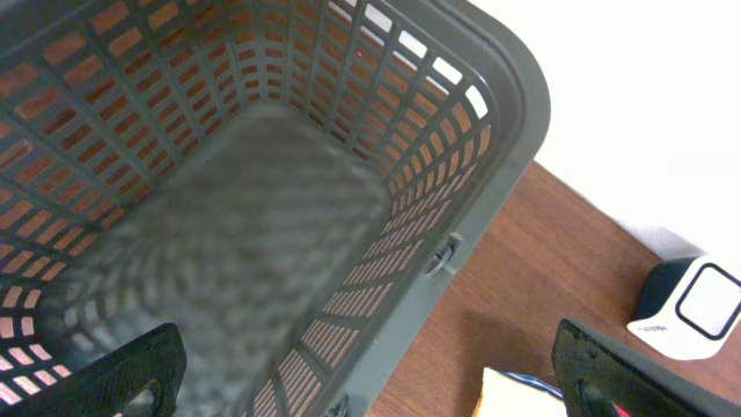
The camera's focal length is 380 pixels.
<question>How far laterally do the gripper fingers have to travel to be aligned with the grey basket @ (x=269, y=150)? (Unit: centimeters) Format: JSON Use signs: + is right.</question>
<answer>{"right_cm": -13.0}</answer>
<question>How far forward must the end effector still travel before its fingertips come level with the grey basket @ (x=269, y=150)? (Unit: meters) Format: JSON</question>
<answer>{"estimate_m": 0.388}</answer>
